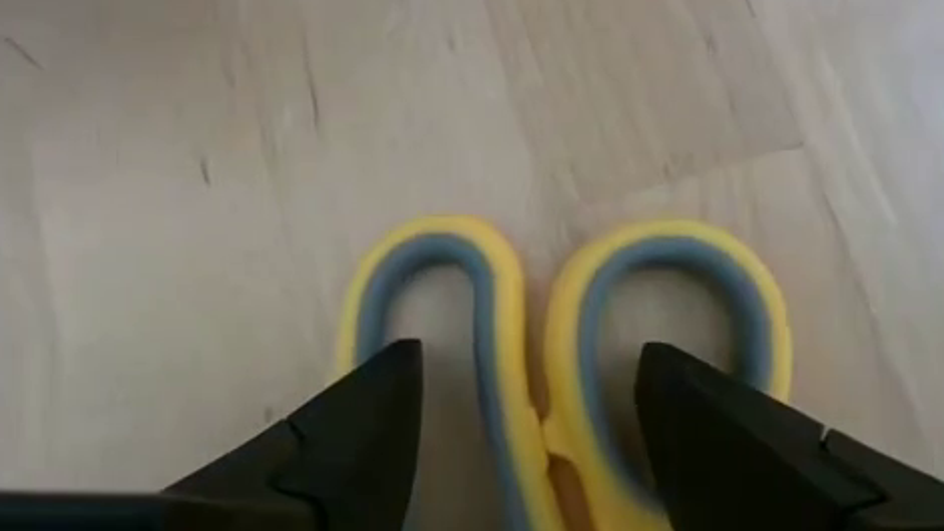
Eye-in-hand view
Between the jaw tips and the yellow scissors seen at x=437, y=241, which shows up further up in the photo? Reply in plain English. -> The yellow scissors seen at x=437, y=241 is further up in the photo.
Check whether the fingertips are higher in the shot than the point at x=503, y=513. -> Yes.
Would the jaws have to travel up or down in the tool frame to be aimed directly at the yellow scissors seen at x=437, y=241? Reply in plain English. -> In gripper coordinates, the vertical direction toward the yellow scissors seen at x=437, y=241 is up.
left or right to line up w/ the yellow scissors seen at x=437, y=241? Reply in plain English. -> Relative to the end effector, the yellow scissors seen at x=437, y=241 falls on the left.
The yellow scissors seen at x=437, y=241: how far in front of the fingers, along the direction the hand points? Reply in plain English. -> The gripper's remaining advance to be level with the yellow scissors seen at x=437, y=241 is 0.2 in.
